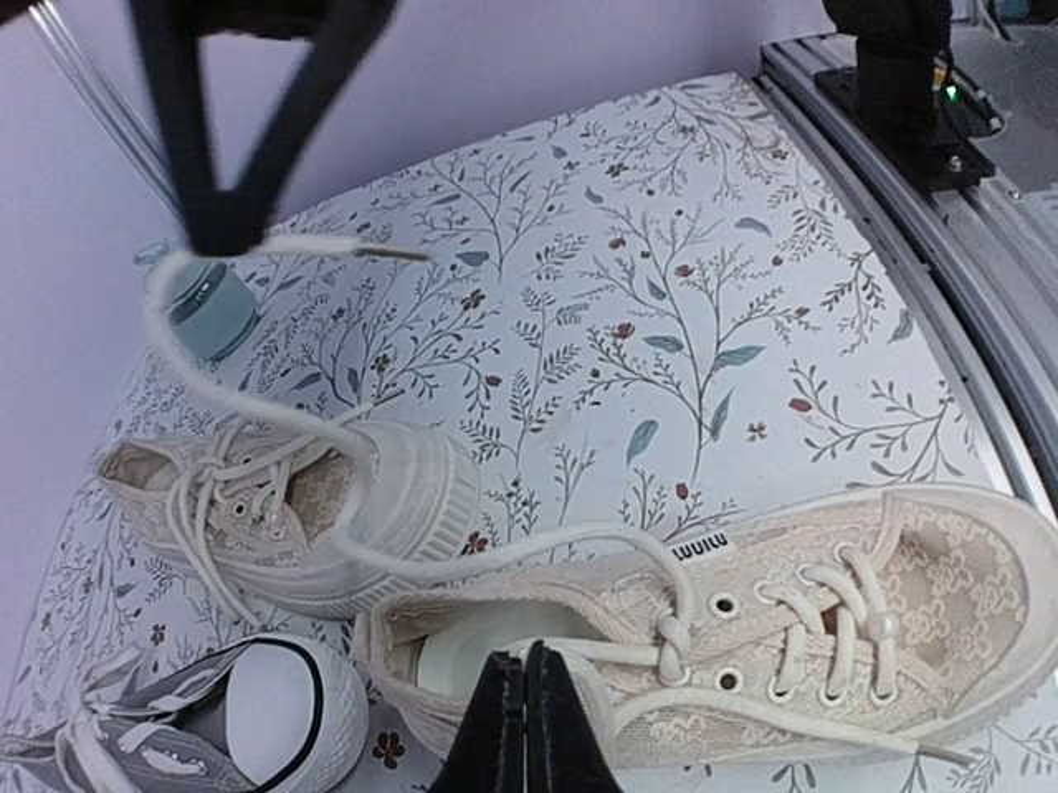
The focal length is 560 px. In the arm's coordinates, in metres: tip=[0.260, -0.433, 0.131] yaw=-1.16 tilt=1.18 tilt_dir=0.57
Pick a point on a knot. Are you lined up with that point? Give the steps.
Knot: at (673, 676)
Spot straight below the gripper: (602, 710)
Offset right in the picture ≈ 0.021 m
Offset up in the picture ≈ 0.007 m
Picture right, in the arm's axes = (cos(yaw), sin(yaw)) = (cos(-1.16), sin(-1.16)) = (0.399, -0.917)
Picture up, in the arm's axes = (-sin(yaw), cos(yaw)) = (0.917, 0.399)
Move = offset right * picture right + offset up * picture up = 0.021 * (0.399, -0.917) + 0.007 * (0.917, 0.399) = (0.015, -0.016) m
New position = tip + move = (0.260, -0.433) + (0.015, -0.016) = (0.275, -0.449) m
Length of the move = sqrt(0.015^2 + (-0.016)^2) = 0.022 m
Lined up (within 0.02 m)? 0.022 >= 0.02, so no
